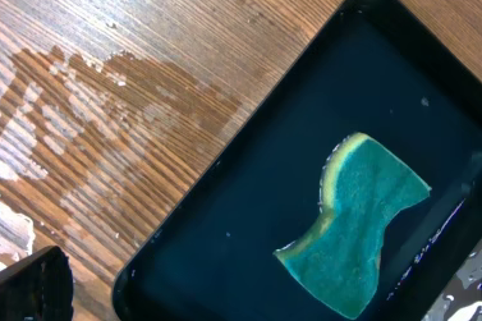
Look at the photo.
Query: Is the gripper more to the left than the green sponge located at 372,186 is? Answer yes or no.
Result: yes
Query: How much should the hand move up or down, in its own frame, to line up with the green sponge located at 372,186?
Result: 0.092m down
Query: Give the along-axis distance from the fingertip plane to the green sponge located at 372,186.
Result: 0.166m
